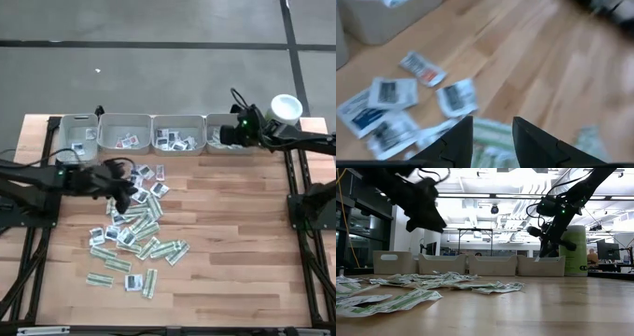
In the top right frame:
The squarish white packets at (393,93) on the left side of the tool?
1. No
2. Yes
2
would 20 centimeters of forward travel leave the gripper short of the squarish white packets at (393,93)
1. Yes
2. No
2
